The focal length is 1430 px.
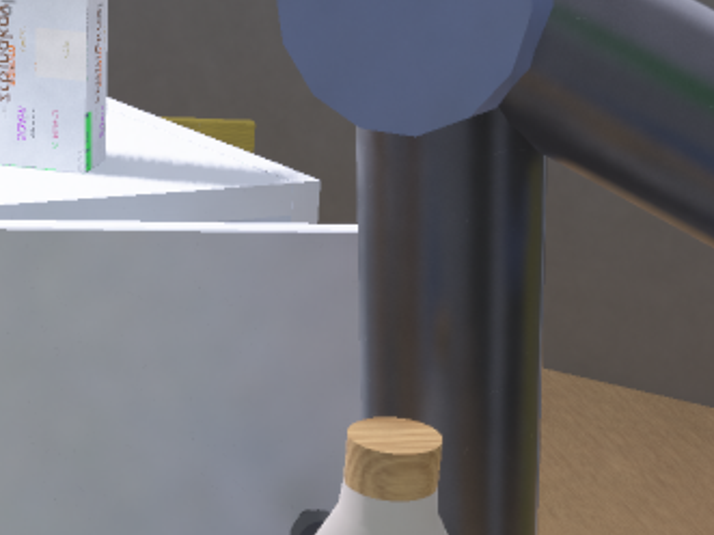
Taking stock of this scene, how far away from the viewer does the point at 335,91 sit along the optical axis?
49.1 centimetres

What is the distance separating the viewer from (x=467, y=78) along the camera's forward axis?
1.546ft

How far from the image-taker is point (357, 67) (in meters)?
0.486

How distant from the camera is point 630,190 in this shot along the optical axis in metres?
0.492

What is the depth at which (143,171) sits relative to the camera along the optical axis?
0.793m

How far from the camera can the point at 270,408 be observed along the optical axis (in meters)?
0.718
